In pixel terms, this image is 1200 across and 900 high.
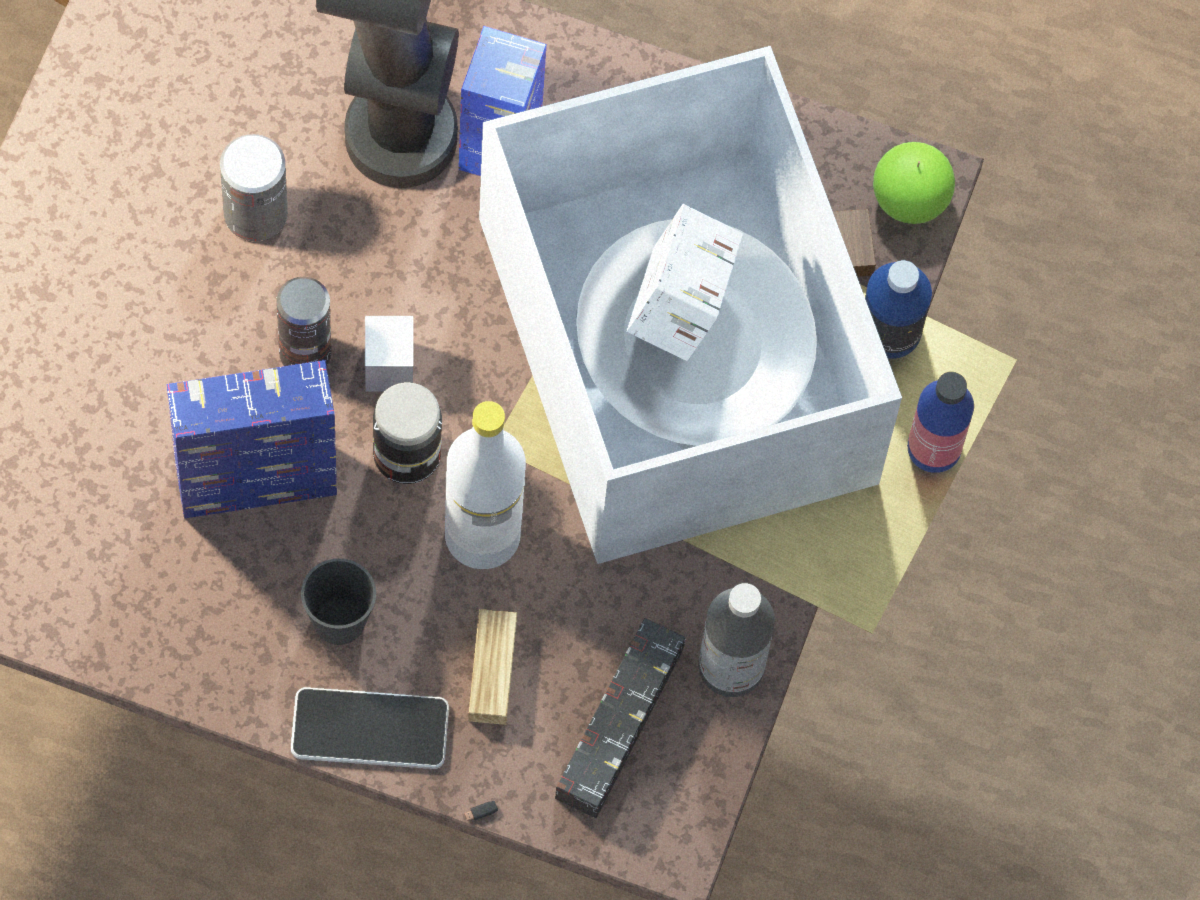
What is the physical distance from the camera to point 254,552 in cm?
458.1

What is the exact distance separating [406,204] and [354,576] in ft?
1.442

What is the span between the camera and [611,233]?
15.521 ft

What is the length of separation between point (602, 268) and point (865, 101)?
4.152 ft

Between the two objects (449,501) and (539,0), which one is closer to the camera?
(449,501)

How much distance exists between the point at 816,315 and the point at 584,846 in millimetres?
606

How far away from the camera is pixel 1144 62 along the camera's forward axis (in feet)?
19.017

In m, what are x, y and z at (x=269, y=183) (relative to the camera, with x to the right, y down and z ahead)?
(-0.332, -0.268, 4.606)

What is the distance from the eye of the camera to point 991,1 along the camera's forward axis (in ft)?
19.098

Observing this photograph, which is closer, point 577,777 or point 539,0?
point 577,777

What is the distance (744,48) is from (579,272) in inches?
44.65

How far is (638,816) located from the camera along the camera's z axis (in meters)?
4.491

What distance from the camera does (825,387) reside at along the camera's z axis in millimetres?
4674

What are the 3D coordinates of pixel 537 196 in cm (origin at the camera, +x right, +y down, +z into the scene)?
(-6.4, -26.0, 470.7)

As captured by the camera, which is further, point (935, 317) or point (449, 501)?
point (935, 317)

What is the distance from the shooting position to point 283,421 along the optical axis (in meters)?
4.413

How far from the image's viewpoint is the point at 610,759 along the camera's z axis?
447.3cm
